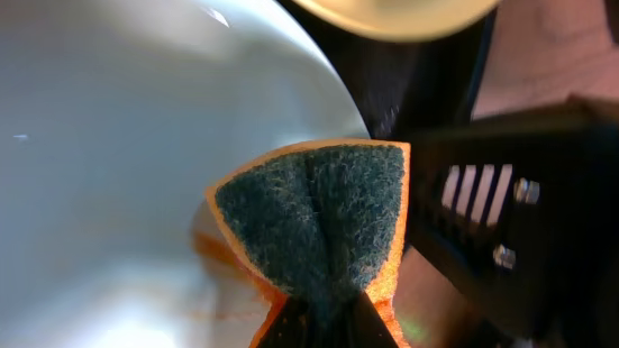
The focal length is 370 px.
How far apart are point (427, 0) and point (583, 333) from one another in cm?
13.2

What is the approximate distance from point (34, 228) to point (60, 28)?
48 millimetres

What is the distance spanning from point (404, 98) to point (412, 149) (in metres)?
0.067

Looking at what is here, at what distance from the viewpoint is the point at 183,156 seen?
0.355 feet

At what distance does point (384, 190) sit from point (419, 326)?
17.2 centimetres

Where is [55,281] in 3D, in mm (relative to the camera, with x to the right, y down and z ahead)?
(-63, 27, 93)

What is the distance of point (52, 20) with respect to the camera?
0.087 m

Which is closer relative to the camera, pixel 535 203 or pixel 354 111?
pixel 535 203

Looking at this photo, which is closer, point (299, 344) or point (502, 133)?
point (299, 344)

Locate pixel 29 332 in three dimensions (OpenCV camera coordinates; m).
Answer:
(-0.068, 0.038, 0.090)

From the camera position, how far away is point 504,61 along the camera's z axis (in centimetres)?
23.6

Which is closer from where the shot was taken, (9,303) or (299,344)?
(299,344)

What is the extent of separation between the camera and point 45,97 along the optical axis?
8.7 cm

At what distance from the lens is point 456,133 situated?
0.109 meters

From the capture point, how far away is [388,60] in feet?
0.553

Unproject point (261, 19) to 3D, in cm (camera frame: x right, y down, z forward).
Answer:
(-1.4, -4.5, 10.6)

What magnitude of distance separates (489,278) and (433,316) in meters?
0.141

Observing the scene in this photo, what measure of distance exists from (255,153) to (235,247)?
4.2 cm

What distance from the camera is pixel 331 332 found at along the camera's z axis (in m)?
0.080

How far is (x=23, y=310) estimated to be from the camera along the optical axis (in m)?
0.089

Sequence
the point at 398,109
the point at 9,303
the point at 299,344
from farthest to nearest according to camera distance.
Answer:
the point at 398,109 > the point at 9,303 > the point at 299,344

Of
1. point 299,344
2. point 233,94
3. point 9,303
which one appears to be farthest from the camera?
point 233,94

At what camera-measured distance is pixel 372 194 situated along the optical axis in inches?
3.40
